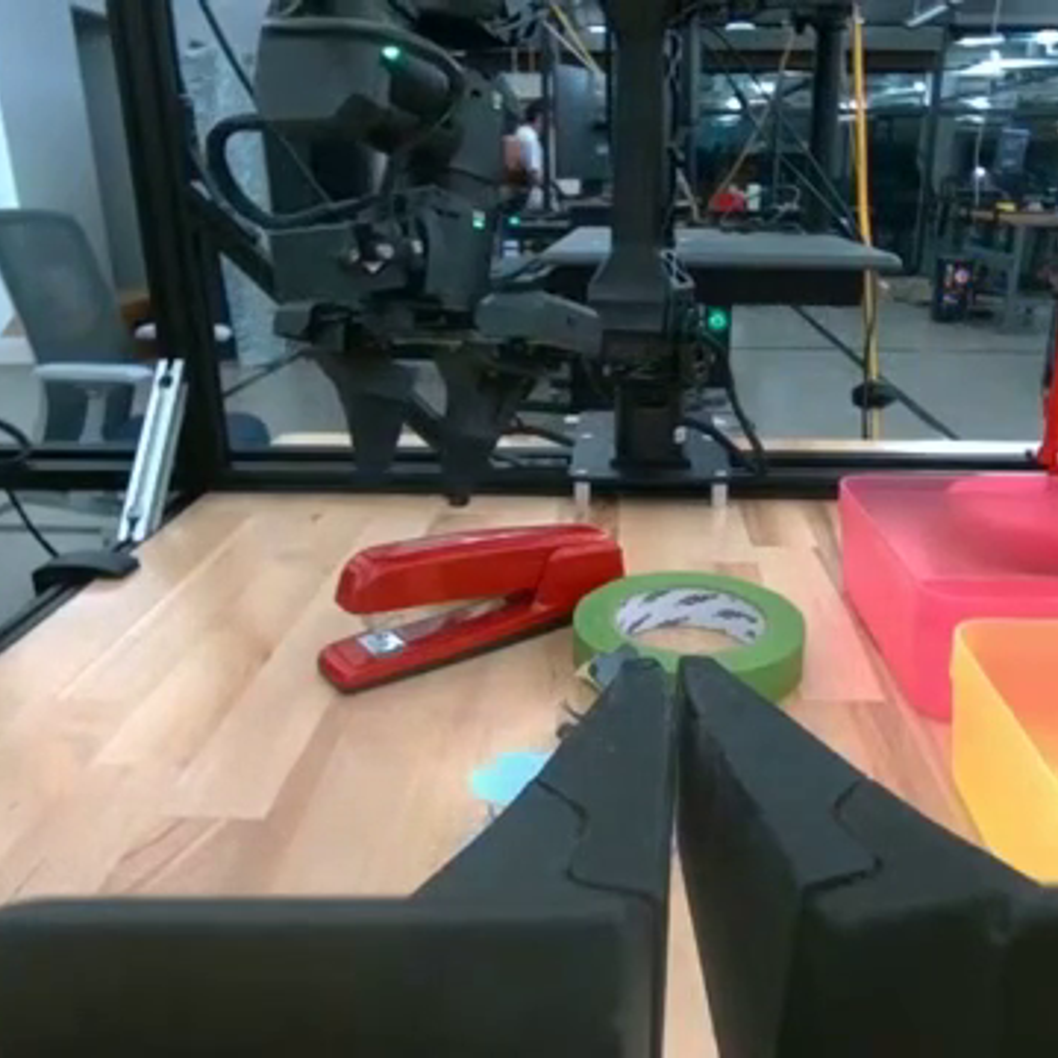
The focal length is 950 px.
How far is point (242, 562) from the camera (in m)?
0.64
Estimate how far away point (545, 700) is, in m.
0.47
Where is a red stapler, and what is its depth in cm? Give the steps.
Location: (515, 574)
Edge pixels: (449, 537), (482, 650)
Span in the image = √((482 − 449)² + (650 − 537)²) = 118 px
Real span ≈ 6.3 cm
Distance from the camera = focal length × real span / span in the image = 950 × 6.3 / 118 = 50.7 cm
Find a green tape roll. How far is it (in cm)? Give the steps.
Location: (659, 601)
Edge pixels: (578, 606), (801, 647)
Span in the image = √((801 − 578)² + (647 − 606)²) = 227 px
Real span ≈ 11.8 cm
Distance from the camera = focal length × real span / span in the image = 950 × 11.8 / 227 = 49.4 cm
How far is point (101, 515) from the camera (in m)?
0.79
